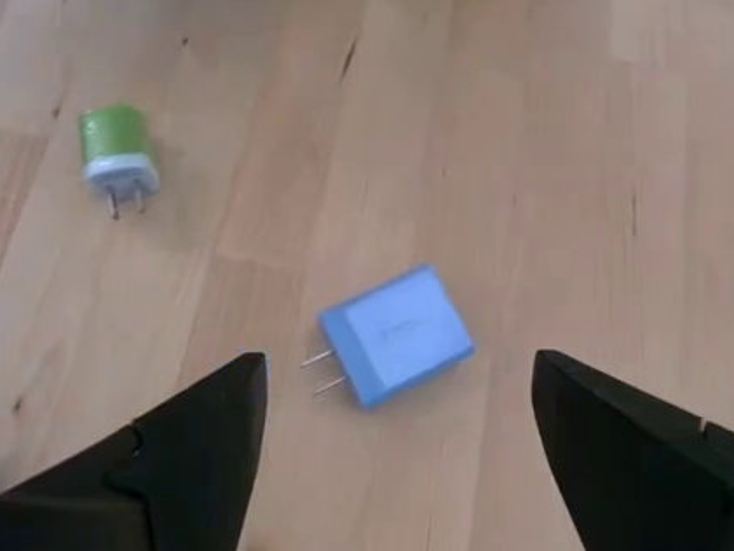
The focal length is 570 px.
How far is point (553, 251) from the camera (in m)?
0.284
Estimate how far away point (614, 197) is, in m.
0.295
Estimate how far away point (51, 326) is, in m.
0.254
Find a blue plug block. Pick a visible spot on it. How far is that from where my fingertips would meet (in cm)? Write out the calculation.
Where the fingertips would meet: pixel (408, 378), depth ≈ 10.9 cm
Blue plug block: pixel (396, 333), depth ≈ 23.8 cm
Forward = object depth − fingertip depth = 23.8 − 10.9 = 12.9 cm
Right of the fingertips ≈ 0.7 cm
Down from the fingertips ≈ 0.3 cm
Total distance = √(forward² + right² + down²) = √(12.9² + 0.7² + 0.3²) = 12.9 cm
